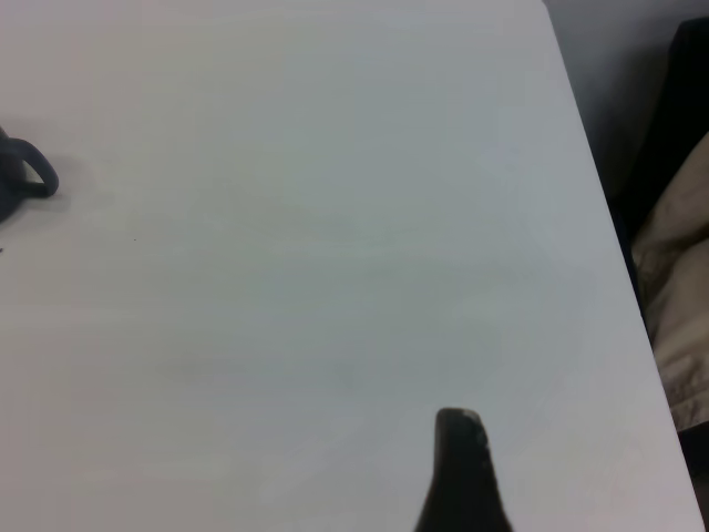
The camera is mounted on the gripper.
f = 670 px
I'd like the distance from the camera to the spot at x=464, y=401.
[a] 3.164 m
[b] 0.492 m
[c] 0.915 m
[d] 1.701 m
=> [b]
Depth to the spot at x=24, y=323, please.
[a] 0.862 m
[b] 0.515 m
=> [b]
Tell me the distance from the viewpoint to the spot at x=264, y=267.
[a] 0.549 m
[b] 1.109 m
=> [a]
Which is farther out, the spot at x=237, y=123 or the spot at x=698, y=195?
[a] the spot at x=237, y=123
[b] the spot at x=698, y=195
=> [b]
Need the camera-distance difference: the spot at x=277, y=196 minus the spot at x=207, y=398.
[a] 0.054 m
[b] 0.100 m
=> [b]
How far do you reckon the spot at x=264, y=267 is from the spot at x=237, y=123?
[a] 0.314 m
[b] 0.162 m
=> [b]
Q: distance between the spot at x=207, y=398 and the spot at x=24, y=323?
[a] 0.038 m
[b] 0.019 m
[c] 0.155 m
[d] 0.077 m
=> [c]
